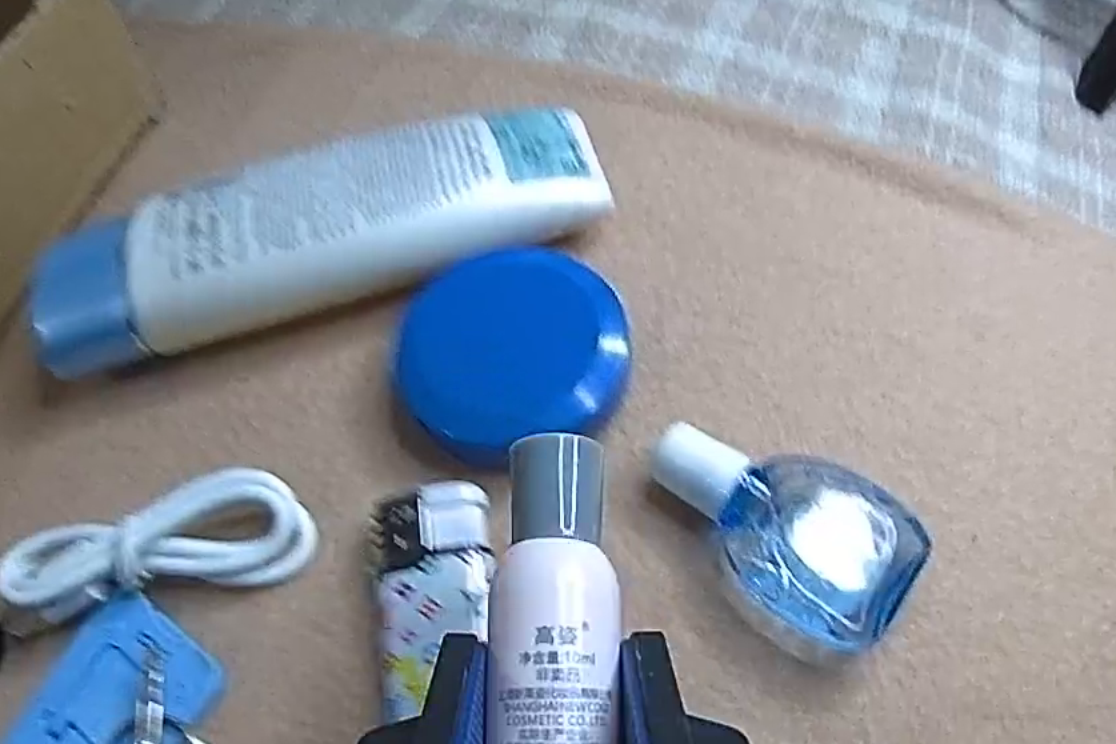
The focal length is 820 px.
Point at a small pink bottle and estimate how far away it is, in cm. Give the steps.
Location: (558, 682)
Edges: (490, 672), (619, 674)
Apparent size = √((619 − 490)² + (674 − 672)²) = 129 px
Real size ≈ 1.8 cm
Distance = focal length × real size ÷ apparent size = 820 × 1.8 ÷ 129 = 11.4 cm
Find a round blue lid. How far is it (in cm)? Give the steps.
Location: (511, 351)
Edges: (395, 396), (626, 311)
Apparent size = √((626 − 395)² + (396 − 311)²) = 246 px
Real size ≈ 5.1 cm
Distance = focal length × real size ÷ apparent size = 820 × 5.1 ÷ 246 = 17.0 cm
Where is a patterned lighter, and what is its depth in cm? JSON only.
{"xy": [422, 602], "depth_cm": 15.1}
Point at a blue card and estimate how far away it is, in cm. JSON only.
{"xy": [88, 742], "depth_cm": 14.9}
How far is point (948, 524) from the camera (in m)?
0.156
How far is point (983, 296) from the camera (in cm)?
17.8
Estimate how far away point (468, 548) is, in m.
0.156
